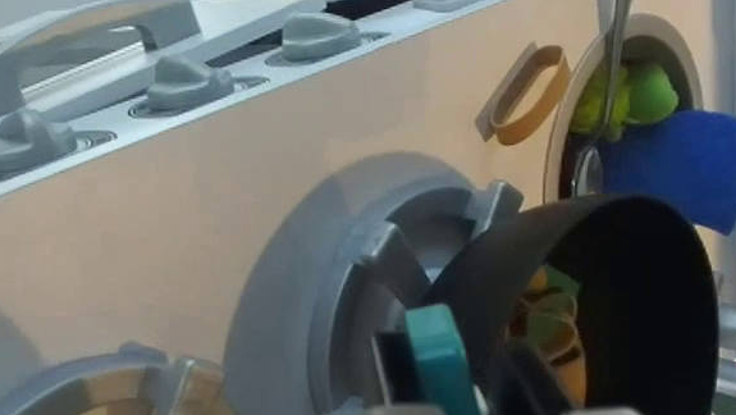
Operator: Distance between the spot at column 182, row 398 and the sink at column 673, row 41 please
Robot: 14.7 in
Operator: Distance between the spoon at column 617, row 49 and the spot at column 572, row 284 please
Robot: 5.8 in
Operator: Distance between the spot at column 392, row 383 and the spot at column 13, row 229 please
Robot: 6.7 in
